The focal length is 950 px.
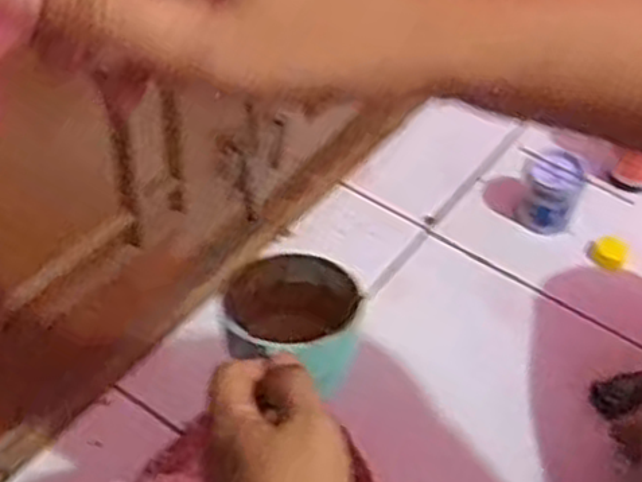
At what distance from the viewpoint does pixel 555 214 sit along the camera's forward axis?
902mm

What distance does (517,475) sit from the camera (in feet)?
2.424

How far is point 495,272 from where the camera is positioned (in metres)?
0.855

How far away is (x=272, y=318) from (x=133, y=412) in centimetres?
23.7

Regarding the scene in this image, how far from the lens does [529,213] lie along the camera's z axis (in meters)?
0.905

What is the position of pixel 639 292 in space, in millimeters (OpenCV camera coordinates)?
(294, 48, 866)

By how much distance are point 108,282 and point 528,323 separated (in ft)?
1.192

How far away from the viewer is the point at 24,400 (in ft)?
2.190

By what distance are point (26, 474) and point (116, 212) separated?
198mm

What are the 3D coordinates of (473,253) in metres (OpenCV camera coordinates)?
(0.142, 0.012, 0.881)

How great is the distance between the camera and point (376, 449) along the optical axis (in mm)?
728

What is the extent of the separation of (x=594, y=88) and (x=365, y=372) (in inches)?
18.33

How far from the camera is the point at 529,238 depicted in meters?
0.896

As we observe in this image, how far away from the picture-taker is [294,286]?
1.849 ft

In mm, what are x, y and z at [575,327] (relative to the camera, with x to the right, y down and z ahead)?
(225, 76, 831)

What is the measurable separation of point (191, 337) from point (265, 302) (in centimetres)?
25.7

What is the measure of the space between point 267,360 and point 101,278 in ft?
0.760

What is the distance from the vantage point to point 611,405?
0.761 meters
